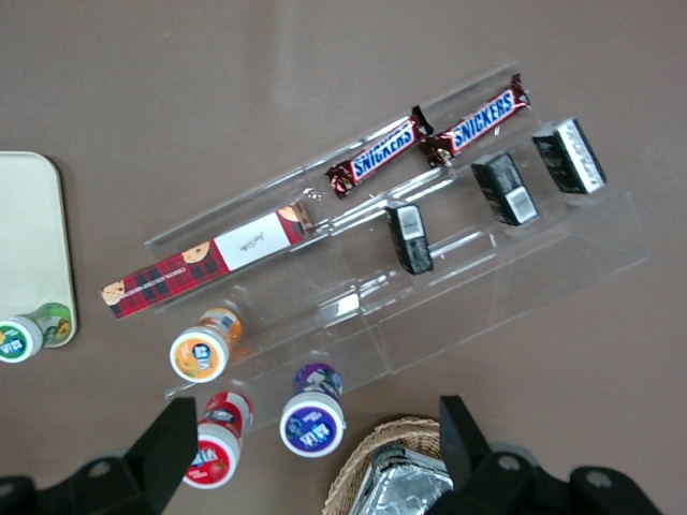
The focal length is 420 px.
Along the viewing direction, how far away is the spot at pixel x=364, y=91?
Around 20.5 in.
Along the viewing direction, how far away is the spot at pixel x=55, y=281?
Around 22.2 in.
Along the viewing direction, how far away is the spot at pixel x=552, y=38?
Around 20.0 in.
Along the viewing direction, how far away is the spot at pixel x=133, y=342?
Around 23.0 in.
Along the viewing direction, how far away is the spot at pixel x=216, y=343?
Around 15.9 in.
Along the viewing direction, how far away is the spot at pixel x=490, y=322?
Around 22.5 in.
